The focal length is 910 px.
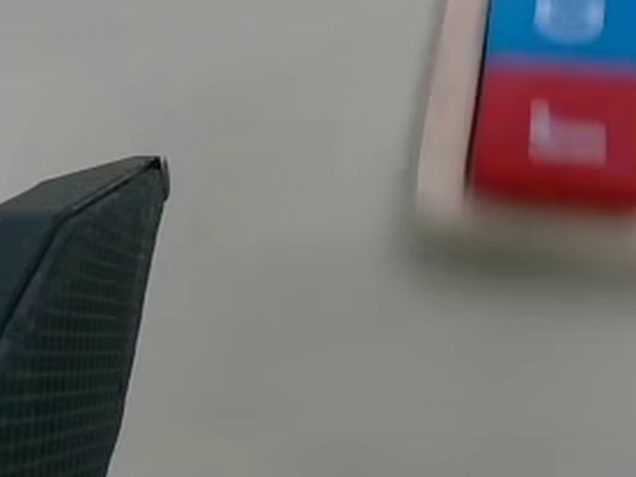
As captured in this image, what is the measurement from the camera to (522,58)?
172 millimetres

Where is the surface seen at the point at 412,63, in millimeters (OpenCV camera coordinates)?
(20, -37, 186)

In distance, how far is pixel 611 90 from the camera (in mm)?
164

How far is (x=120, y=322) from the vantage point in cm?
9.2

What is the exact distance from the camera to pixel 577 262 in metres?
0.153

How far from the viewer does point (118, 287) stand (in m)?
0.090

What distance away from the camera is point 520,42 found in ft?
0.572

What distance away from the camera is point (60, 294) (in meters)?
0.075

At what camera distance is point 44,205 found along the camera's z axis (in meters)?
0.081

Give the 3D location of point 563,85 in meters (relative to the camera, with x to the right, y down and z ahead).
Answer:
(0.047, -0.029, 0.166)

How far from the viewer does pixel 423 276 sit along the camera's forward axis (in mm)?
156

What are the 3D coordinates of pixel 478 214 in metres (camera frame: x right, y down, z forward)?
(0.029, -0.004, 0.159)
